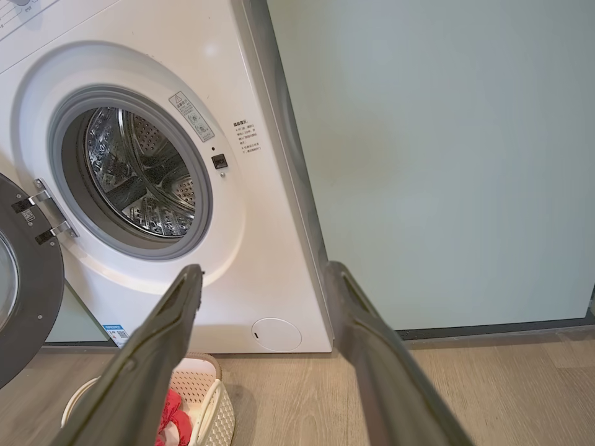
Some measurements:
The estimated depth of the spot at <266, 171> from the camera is 46.9 cm.
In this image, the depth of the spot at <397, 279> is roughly 56.1 cm.
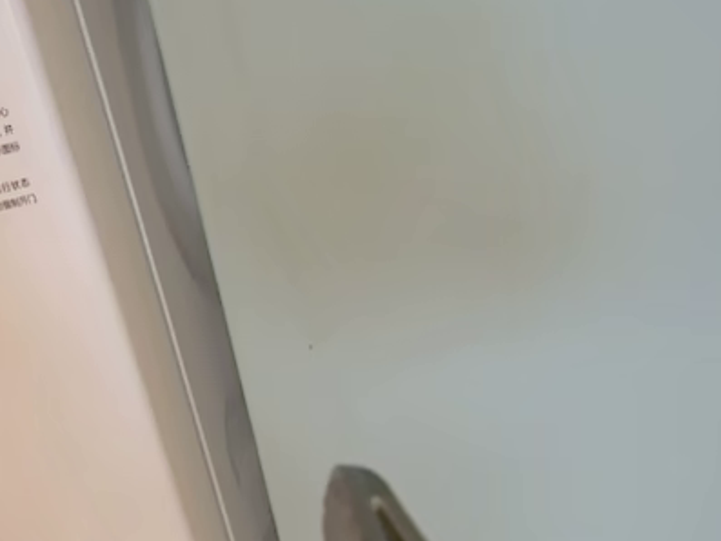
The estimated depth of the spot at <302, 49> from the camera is 31.2 cm.
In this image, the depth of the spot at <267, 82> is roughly 31.5 cm.
